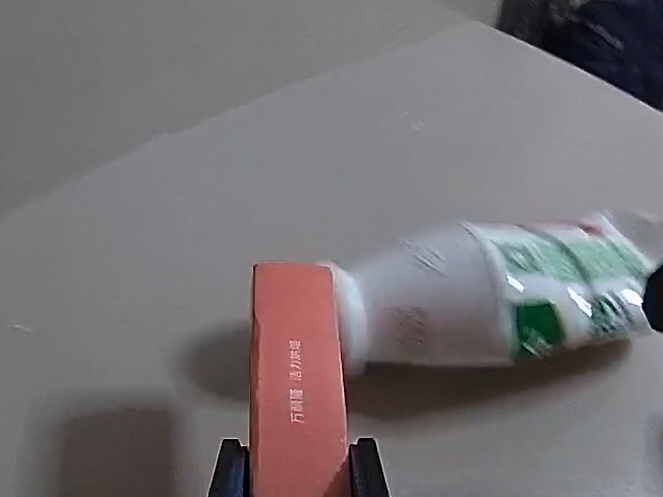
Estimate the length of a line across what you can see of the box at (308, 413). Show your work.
True span ~ 1.9 cm
Opposite edges: (249, 415), (344, 413)
Apparent span = sqrt((344 - 249)**2 + (415 - 413)**2) = 95 px
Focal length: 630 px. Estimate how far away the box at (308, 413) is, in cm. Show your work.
Depth = focal length * true span / apparent span = 630 * 1.9 / 95 = 12.6 cm
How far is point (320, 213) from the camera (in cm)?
25.2
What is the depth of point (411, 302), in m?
0.18
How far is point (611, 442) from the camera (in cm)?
19.0
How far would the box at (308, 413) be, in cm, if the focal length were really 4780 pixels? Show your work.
Depth = focal length * true span / apparent span = 4780 * 1.9 / 95 = 95.6 cm
